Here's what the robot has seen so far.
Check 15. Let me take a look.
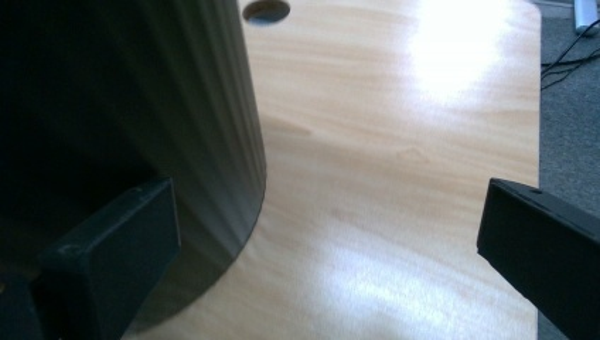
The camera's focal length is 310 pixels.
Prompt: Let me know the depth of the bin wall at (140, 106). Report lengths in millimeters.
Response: 77

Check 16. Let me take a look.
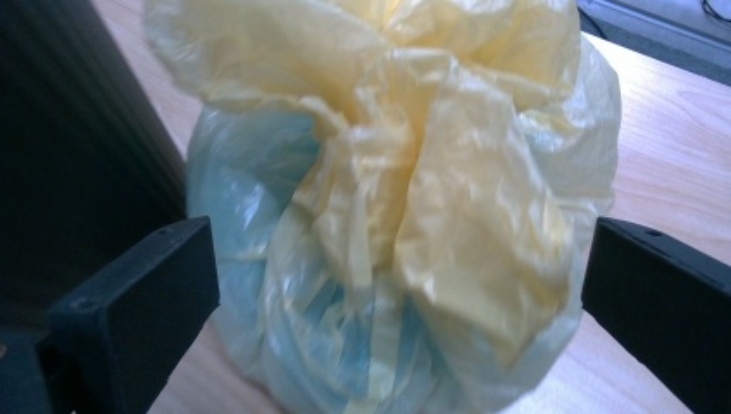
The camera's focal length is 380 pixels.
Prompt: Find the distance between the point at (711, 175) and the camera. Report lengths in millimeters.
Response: 268

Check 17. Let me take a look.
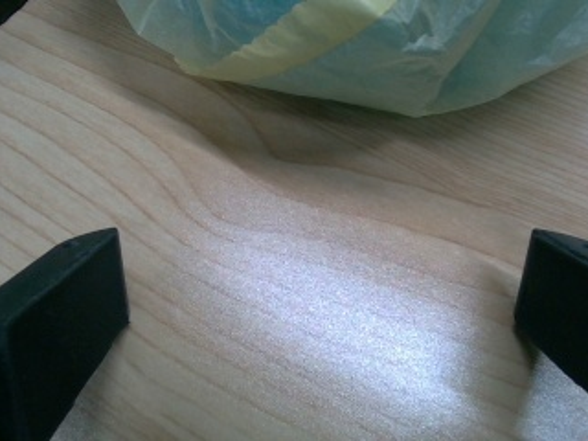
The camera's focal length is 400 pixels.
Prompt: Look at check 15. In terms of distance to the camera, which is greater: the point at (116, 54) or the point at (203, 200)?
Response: point at (203, 200)

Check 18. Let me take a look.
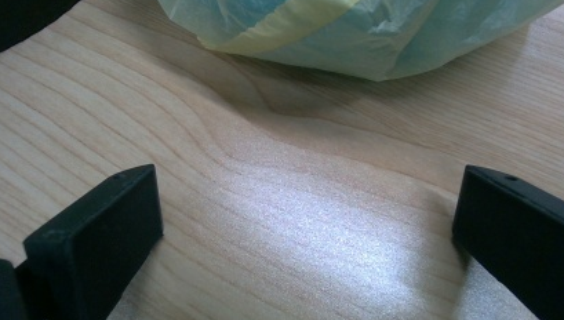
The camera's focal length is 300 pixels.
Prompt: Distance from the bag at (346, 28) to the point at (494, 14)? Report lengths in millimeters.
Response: 53

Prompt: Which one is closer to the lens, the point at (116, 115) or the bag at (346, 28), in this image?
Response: bag at (346, 28)

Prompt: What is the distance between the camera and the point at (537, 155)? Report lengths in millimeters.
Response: 109

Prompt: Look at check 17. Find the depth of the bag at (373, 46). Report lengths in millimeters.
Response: 88

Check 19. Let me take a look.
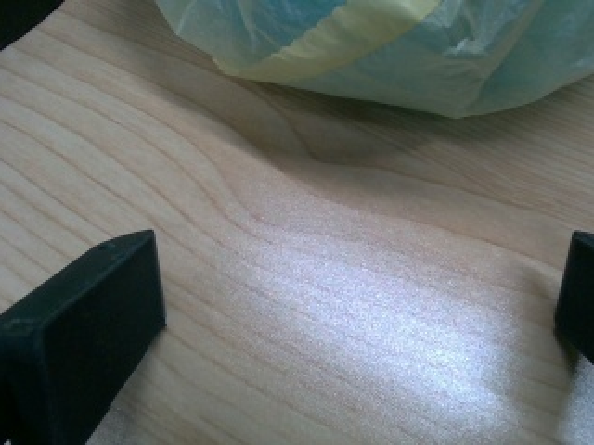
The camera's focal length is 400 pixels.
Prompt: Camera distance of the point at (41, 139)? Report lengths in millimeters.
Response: 125

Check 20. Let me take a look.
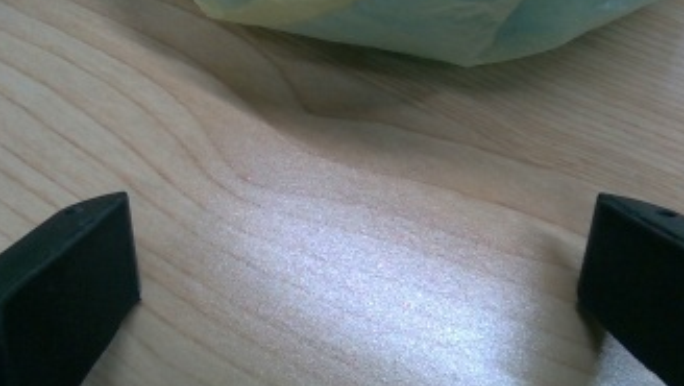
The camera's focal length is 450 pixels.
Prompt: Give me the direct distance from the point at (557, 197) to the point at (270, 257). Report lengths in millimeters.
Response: 68

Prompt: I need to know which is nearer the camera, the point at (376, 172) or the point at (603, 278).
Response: point at (603, 278)

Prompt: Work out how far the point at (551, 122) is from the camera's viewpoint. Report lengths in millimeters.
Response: 118

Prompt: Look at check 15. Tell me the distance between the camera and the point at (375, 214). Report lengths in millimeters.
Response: 191

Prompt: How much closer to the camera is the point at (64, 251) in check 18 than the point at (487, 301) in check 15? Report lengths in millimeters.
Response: 109

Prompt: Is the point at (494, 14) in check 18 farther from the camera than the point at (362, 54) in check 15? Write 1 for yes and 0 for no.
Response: 0

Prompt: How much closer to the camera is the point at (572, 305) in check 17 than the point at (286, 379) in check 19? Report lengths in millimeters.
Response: 20

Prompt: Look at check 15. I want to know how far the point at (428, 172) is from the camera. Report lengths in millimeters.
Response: 203

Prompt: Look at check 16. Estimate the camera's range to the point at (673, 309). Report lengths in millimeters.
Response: 64

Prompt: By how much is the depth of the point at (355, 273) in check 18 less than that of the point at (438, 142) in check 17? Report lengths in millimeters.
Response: 29

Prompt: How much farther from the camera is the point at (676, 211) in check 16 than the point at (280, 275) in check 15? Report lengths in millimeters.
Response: 77

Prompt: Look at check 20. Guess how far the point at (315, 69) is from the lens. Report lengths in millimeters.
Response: 122

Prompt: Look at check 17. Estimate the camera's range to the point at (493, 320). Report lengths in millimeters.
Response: 97

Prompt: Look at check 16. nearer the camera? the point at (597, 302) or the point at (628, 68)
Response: point at (597, 302)

